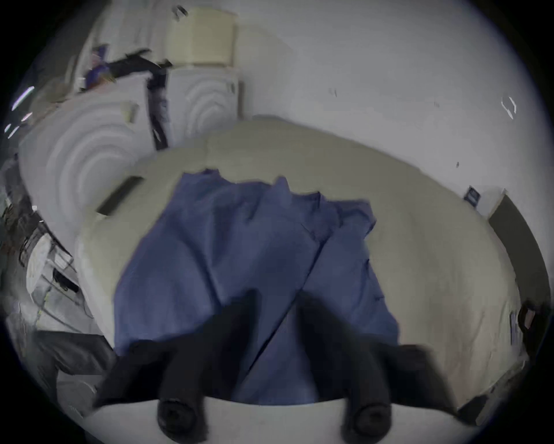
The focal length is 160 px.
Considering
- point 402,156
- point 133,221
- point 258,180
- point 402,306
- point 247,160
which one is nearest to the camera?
point 402,306

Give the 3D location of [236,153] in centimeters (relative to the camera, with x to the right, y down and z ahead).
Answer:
(-12.2, -20.8, 45.2)

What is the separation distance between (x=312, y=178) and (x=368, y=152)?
1.810 feet

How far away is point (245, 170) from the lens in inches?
15.00

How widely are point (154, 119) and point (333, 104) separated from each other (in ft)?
3.20

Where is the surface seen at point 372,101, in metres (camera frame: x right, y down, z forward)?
(0.558, -0.710, 0.673)

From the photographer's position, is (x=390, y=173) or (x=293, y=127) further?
(x=293, y=127)

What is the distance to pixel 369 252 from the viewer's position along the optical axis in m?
0.25

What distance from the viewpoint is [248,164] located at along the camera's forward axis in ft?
1.33

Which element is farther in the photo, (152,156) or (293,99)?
(293,99)

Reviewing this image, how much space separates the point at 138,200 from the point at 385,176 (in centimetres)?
73.6

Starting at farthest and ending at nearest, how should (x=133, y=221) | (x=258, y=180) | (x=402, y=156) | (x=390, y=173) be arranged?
(x=402, y=156), (x=390, y=173), (x=258, y=180), (x=133, y=221)

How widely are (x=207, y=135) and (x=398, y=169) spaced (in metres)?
0.85

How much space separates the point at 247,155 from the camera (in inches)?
17.40

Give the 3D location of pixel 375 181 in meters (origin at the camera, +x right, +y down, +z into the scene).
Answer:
(0.305, -0.126, 0.439)

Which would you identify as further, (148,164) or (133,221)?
(148,164)

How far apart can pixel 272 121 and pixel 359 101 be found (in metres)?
0.54

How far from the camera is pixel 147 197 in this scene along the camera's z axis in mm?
278

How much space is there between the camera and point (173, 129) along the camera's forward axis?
0.56m

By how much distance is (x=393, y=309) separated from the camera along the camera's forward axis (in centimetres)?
17.6

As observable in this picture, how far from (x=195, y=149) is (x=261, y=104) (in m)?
0.79

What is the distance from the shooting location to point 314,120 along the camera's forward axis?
904 millimetres

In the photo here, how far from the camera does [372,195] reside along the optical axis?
373mm
